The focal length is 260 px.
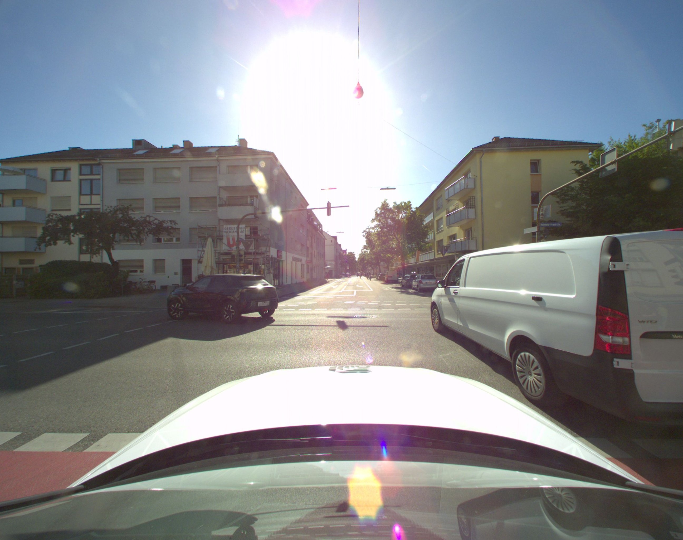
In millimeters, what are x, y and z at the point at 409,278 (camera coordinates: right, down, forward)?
(6498, 1045, 26208)

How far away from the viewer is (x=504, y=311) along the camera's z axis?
133 inches

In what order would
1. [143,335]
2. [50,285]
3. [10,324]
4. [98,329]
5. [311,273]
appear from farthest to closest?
[311,273]
[50,285]
[10,324]
[98,329]
[143,335]

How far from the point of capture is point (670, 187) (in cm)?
1399

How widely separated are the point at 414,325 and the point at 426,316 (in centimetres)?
171

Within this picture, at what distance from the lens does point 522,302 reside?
9.99ft

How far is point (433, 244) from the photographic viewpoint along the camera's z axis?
1579 inches

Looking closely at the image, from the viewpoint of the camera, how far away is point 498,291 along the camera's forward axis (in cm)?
357

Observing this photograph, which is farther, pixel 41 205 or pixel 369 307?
pixel 41 205

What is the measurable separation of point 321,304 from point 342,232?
33.8 meters

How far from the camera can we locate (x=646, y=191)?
580 inches

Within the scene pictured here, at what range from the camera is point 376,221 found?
33.6m

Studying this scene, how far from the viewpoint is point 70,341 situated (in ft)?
19.5

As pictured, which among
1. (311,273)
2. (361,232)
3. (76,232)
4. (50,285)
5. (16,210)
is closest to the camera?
(76,232)

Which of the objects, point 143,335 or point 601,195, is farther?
point 601,195

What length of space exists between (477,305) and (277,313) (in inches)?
263

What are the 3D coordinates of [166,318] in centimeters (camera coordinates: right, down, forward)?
(-656, 179, 933)

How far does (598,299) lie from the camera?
2139mm

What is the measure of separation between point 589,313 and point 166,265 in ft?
92.4

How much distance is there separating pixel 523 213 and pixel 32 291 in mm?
36404

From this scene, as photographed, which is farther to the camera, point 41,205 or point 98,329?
point 41,205

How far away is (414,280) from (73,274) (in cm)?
2547

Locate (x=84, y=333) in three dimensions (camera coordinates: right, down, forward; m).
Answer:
(-6.86, 1.67, 6.69)
